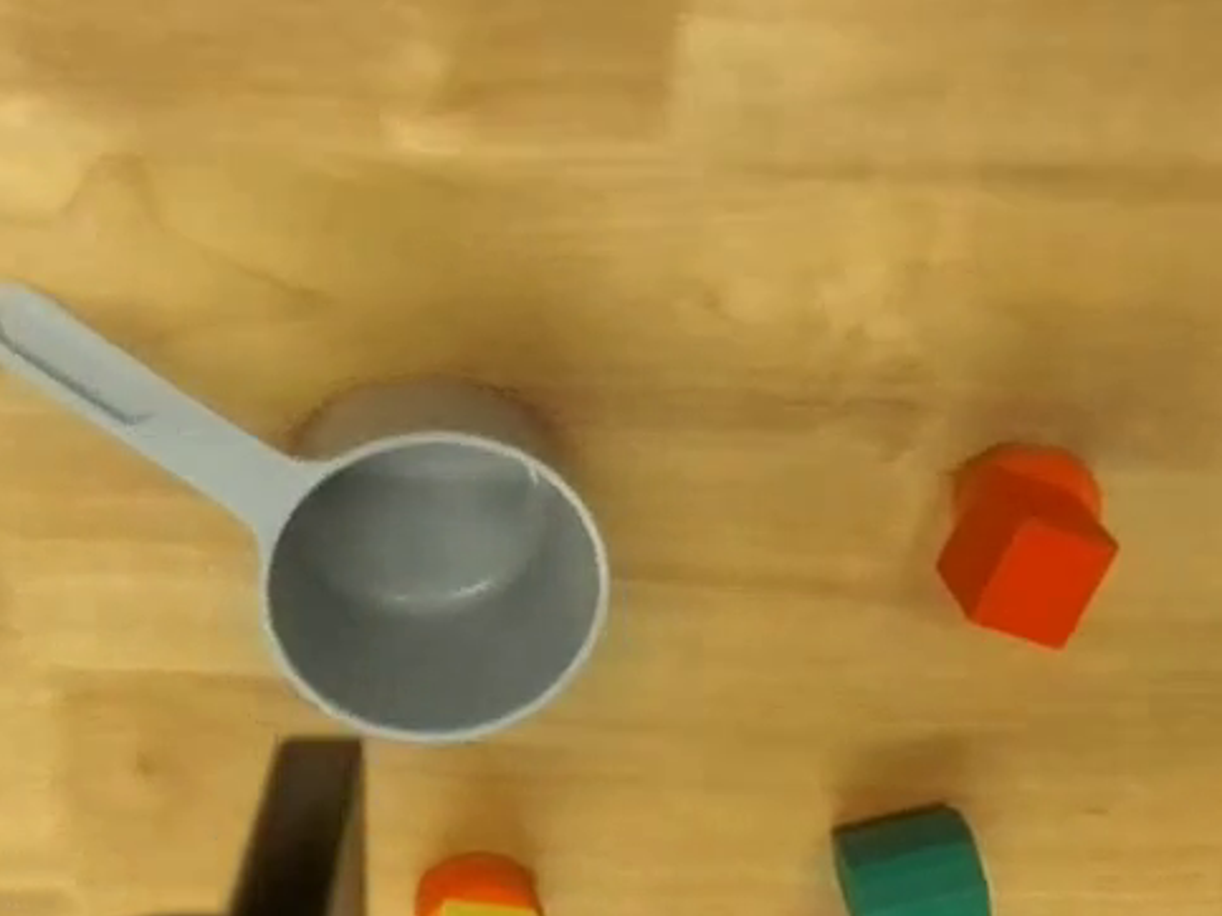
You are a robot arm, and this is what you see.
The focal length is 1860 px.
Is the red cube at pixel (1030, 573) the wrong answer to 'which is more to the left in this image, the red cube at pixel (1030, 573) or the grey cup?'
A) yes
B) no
A
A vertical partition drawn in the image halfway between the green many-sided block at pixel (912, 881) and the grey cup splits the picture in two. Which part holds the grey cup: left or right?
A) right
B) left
B
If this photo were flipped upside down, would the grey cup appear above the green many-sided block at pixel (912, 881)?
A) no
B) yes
A
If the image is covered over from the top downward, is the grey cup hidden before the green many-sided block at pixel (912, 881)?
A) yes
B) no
A
